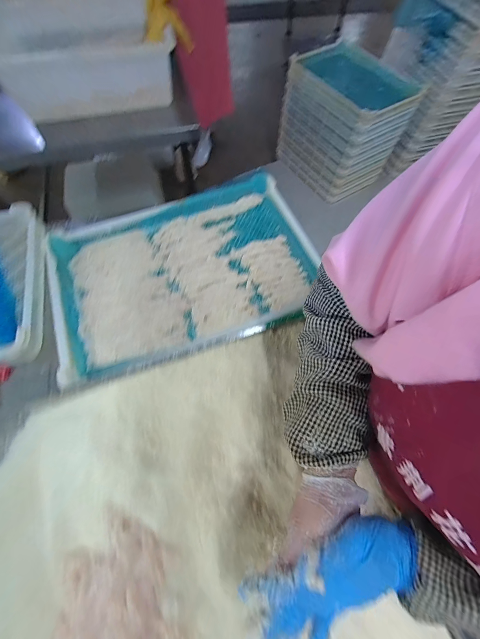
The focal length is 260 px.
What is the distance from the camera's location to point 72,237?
626 millimetres

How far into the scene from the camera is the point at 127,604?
1.096ft

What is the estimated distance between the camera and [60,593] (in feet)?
1.150

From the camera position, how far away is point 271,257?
633 millimetres

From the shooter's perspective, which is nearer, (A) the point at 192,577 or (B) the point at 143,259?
(A) the point at 192,577

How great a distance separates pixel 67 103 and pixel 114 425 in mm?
934

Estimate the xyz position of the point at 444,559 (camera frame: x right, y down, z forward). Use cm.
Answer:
(19.0, 22.4, 23.8)

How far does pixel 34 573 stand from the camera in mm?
369

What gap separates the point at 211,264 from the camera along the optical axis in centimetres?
61.8

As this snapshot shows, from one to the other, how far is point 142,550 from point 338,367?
1.266 ft

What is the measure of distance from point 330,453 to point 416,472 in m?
0.084

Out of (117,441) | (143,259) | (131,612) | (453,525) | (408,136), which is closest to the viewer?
(453,525)

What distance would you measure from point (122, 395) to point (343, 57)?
1992 mm

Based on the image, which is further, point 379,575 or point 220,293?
point 220,293

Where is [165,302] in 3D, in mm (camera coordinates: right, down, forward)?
(-170, -40, 582)

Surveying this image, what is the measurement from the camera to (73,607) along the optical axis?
1.111 feet

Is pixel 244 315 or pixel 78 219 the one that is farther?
pixel 78 219

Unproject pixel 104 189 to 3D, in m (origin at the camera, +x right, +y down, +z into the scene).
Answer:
(-0.737, -0.711, 1.394)

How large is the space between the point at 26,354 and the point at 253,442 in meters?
0.490

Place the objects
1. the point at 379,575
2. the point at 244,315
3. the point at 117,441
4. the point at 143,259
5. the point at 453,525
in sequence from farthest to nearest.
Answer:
the point at 143,259, the point at 244,315, the point at 117,441, the point at 379,575, the point at 453,525

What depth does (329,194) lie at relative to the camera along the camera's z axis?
1589 millimetres

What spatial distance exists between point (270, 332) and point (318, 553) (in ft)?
1.087

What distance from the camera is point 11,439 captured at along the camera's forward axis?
47.9 cm
